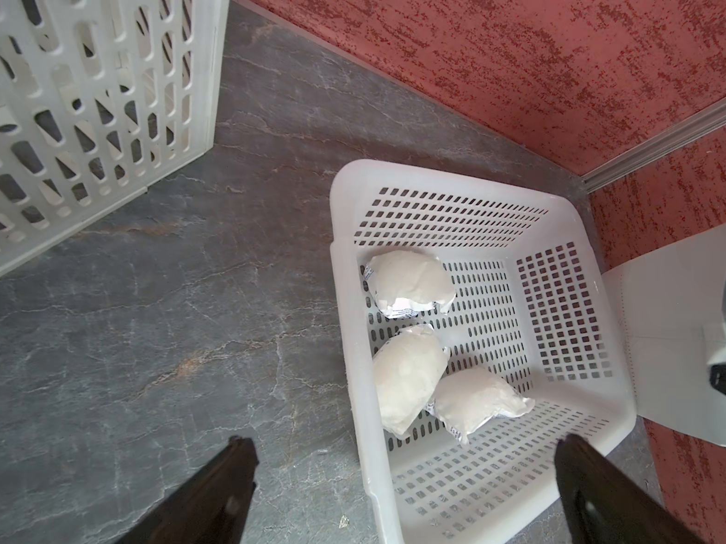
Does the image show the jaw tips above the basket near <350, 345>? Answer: No.
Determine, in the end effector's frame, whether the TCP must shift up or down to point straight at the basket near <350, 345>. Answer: To aim directly at the basket near <350, 345>, the end effector must shift, in its own frame, down.
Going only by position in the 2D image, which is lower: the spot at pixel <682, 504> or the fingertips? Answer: In the 2D image, the spot at pixel <682, 504> appears lower than the fingertips.
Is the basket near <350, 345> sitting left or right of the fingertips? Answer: The lateral correction needed for the basket near <350, 345> is to the left.
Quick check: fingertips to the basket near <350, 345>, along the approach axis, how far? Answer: Depth-wise, along the approach, the basket near <350, 345> lies in front of the fingers by 0.089 m.
